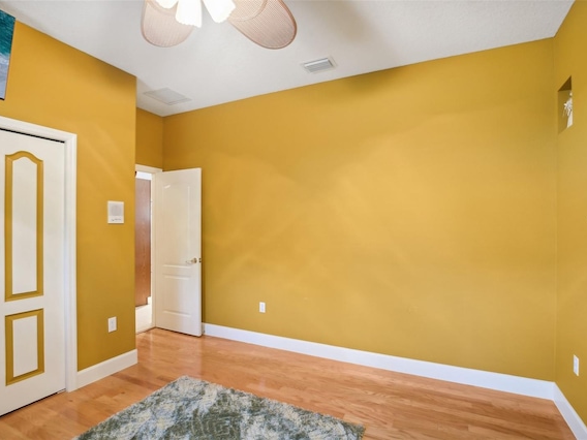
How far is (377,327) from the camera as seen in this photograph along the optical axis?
2990mm

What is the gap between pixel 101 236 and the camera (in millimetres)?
2834

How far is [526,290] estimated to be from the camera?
2.49 metres

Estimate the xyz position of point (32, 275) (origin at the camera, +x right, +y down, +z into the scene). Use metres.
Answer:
(-2.02, 0.43, 2.40)

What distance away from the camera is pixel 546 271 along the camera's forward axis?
8.00 feet

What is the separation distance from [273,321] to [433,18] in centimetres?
317

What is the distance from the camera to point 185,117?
412 cm

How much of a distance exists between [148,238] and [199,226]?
2283mm

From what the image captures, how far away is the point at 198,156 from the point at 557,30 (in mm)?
3671

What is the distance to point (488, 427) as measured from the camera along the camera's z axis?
210 cm

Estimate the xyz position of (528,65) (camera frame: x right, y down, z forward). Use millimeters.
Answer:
(1893, -1244, 2488)

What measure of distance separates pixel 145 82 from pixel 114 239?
1.65 meters

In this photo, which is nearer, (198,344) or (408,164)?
(408,164)

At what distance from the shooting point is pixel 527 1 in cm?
205

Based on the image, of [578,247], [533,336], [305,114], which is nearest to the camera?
[578,247]

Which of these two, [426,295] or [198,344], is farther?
[198,344]

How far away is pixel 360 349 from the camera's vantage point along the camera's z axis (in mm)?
3063

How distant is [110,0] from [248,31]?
1095 millimetres

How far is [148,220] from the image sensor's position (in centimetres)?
554

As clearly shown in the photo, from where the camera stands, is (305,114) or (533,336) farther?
(305,114)

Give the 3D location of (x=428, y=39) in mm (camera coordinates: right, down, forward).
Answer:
(1086, -1453, 2492)

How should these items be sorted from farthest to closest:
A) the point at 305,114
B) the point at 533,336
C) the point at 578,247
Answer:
1. the point at 305,114
2. the point at 533,336
3. the point at 578,247

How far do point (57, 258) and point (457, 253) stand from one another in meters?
3.37
